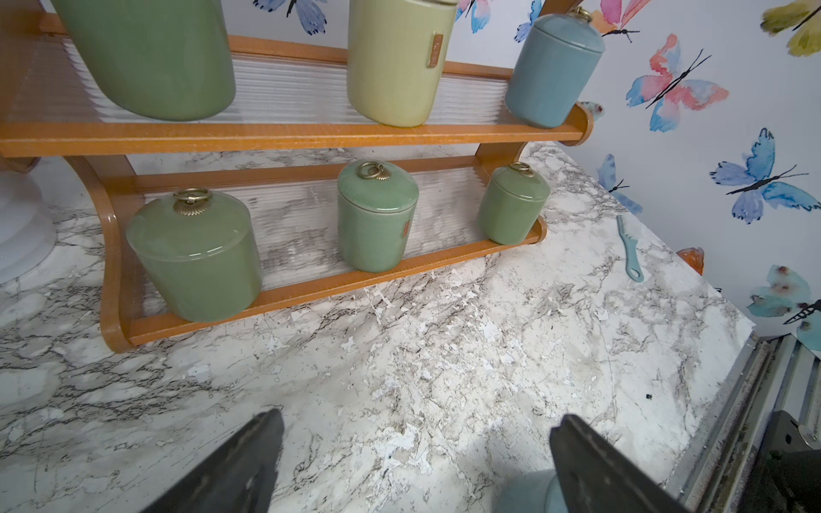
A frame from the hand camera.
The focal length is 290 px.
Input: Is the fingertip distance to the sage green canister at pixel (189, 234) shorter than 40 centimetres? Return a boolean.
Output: True
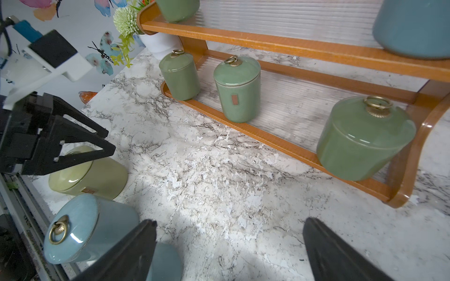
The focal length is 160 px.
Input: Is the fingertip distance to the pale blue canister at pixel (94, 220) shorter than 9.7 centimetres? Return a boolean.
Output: False
